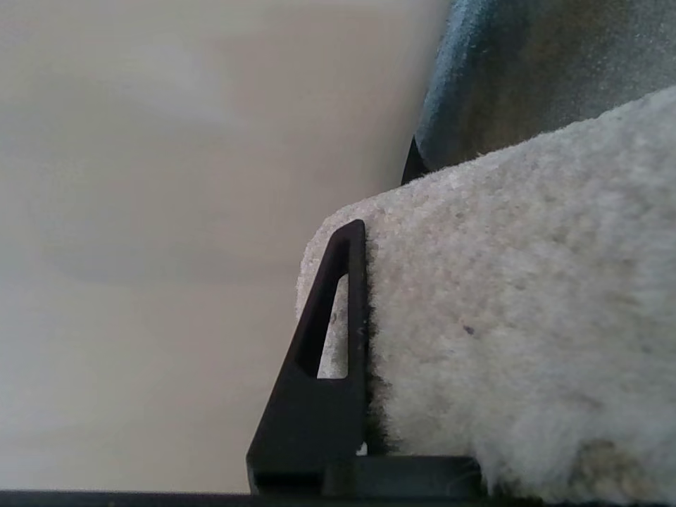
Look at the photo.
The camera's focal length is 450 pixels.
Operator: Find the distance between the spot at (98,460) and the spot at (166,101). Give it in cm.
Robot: approx 34.9 cm
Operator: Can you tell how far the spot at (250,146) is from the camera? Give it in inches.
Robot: Approximately 7.6 in.
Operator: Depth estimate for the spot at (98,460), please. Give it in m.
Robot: About 0.391 m from the camera.
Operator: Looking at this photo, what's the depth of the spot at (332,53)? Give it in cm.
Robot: 17.1 cm from the camera.
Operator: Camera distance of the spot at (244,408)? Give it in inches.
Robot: About 15.4 in from the camera.
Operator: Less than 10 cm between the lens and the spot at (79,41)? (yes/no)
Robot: No
